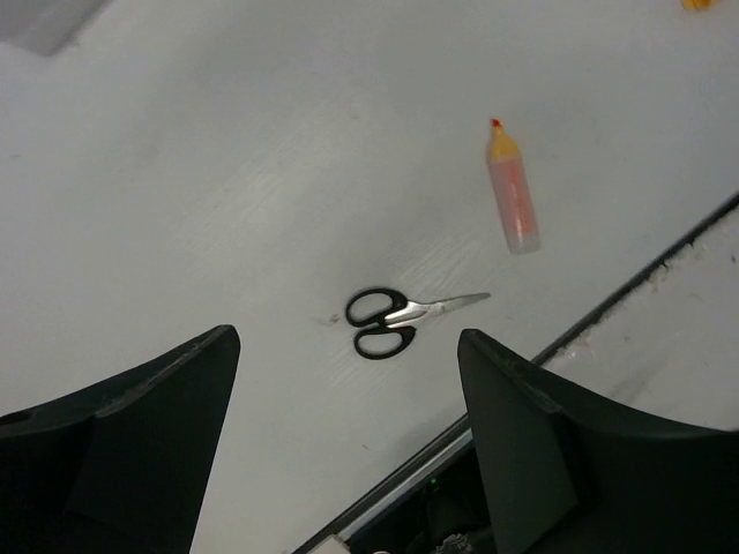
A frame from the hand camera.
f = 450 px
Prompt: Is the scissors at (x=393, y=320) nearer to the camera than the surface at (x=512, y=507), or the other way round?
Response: Looks like the surface at (x=512, y=507).

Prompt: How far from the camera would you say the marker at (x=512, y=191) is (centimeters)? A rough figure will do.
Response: The depth is 35 centimeters.

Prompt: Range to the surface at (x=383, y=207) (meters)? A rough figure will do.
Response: I'd say 0.35 meters.

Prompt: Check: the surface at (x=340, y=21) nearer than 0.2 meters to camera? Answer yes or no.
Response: no

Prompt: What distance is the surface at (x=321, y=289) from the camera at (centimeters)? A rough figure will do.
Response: Depth: 36 centimeters.

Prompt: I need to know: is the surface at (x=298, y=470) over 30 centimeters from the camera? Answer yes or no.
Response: yes

